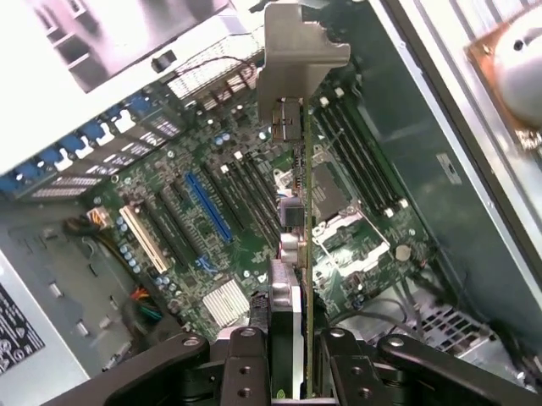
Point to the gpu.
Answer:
(290, 220)

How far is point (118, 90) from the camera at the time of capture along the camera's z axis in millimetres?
230

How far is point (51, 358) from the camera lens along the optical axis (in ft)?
0.797

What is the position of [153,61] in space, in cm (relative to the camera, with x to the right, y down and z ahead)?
(-8.1, -10.1, 23.0)

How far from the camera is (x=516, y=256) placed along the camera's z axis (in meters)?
0.253

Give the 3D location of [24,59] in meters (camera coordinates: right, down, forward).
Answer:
(-0.286, -0.172, 0.385)

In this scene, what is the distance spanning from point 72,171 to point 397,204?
1.090 ft

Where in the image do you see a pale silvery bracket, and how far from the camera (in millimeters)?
[296, 51], 103 millimeters

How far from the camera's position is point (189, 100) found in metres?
0.350

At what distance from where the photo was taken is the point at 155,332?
31.7 cm

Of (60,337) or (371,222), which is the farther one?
(371,222)

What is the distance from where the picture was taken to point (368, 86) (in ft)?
1.095

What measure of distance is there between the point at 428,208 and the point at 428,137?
0.372 feet

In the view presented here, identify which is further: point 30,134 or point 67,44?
point 67,44

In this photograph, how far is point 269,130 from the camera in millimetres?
375

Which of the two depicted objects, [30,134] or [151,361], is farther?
[30,134]

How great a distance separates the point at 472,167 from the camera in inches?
9.71

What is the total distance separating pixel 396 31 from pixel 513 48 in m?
0.260

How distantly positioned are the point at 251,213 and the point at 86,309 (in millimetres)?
187
